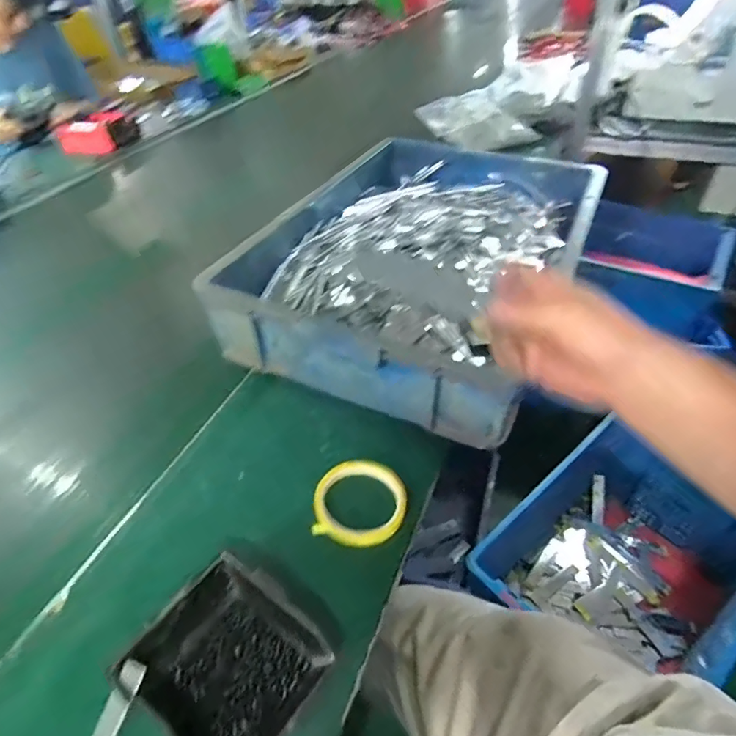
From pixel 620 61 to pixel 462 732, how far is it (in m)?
1.777

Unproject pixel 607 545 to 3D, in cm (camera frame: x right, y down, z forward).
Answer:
(57.8, 42.7, 118.1)

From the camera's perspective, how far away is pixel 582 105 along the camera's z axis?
54.43 inches

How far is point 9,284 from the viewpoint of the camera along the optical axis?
46.73 inches

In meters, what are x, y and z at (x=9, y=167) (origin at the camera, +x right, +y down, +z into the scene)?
(-0.899, -0.503, 1.226)

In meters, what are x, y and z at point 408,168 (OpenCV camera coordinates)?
(0.080, -0.392, 0.959)

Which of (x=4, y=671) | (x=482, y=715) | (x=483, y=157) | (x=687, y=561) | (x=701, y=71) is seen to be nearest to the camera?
(x=4, y=671)

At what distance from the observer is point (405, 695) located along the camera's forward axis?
2.006 feet

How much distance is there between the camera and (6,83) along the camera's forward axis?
4.936ft

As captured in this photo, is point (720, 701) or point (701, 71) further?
point (701, 71)

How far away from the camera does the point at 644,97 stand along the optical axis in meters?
1.515

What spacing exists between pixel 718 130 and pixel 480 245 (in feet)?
3.306

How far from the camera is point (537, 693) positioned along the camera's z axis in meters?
0.457

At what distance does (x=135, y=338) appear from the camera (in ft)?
4.716

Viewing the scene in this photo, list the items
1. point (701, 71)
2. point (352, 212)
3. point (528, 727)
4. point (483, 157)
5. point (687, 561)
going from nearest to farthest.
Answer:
point (528, 727) < point (352, 212) < point (483, 157) < point (687, 561) < point (701, 71)

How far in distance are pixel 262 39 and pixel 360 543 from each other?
2.210 meters

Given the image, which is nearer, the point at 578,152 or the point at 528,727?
the point at 528,727

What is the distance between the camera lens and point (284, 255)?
2.407 feet

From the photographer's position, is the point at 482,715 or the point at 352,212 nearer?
the point at 482,715

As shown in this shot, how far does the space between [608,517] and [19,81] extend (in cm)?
211.9

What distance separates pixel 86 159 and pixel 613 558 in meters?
1.705

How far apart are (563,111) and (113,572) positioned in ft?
5.247

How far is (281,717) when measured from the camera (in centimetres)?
37.9
